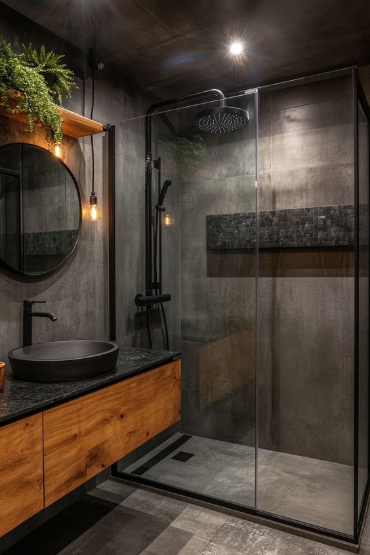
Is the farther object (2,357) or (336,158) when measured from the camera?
(336,158)

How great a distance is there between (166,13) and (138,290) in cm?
154

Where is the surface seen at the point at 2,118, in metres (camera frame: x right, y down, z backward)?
(-0.88, -0.77, -2.02)

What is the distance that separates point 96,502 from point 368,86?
124 inches

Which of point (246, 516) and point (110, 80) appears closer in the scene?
point (246, 516)

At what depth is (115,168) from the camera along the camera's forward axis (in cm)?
270

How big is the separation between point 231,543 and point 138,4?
9.06 ft

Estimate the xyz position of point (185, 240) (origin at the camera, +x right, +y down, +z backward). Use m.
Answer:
(0.00, -0.22, -2.48)

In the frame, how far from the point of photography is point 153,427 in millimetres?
2180

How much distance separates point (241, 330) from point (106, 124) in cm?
154

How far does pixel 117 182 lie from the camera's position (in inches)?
106

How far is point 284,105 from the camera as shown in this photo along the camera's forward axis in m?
2.72

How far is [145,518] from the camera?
2312 millimetres

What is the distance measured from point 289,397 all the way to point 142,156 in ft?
6.02

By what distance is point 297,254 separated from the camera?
2922 millimetres

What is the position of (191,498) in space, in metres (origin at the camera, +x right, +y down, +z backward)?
(0.04, 1.30, -2.46)

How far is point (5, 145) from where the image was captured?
2029 mm

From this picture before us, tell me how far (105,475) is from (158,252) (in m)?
1.49

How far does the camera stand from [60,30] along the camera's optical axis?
2.31m

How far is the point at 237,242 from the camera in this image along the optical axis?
7.64 ft
